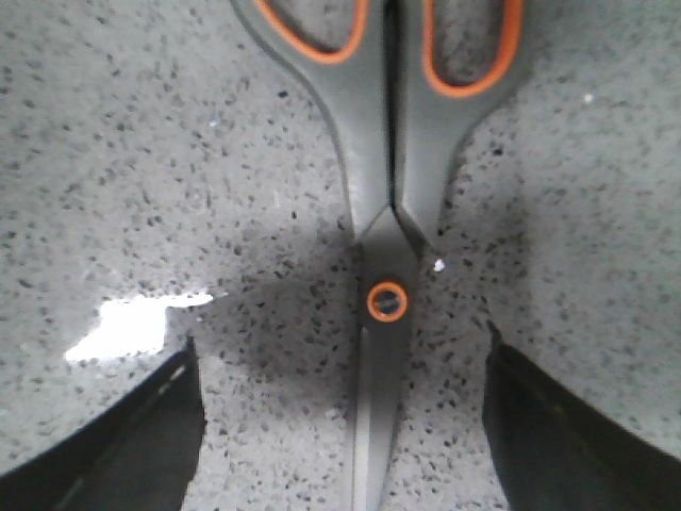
If you stretched a string from pixel <578, 190> straight to pixel <227, 100>, how long would it be? Round it. Answer in a sentence.
Answer:
The segment joining pixel <578, 190> and pixel <227, 100> has a length of 10 centimeters.
What is the distance between pixel <53, 199> and pixel <130, 214>, measured point to point? Round it. Answer in a sentence.
Answer:
distance from pixel <53, 199> to pixel <130, 214> is roughly 2 centimeters
How far away does pixel <578, 190> sit from the point where this was shot? Round it. Answer in a sentence.
Answer:
In camera coordinates, pixel <578, 190> has a depth of 14 centimeters.
